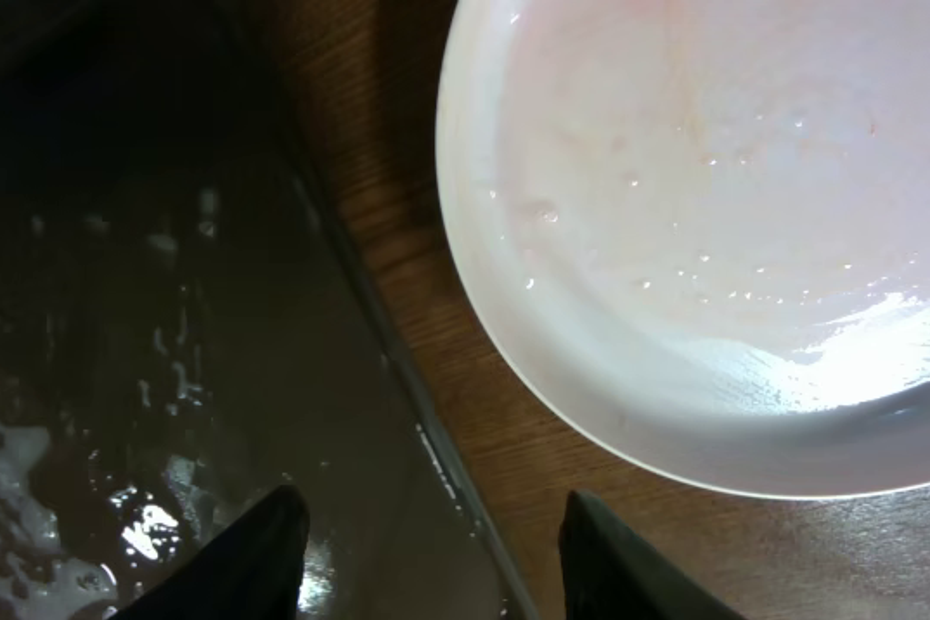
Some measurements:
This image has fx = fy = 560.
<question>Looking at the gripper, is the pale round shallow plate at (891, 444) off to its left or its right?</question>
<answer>right</answer>
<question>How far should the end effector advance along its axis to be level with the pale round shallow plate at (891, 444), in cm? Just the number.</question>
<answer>5.7</answer>
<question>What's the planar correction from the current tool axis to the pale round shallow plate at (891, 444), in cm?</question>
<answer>13.1 right, then 2.9 down</answer>
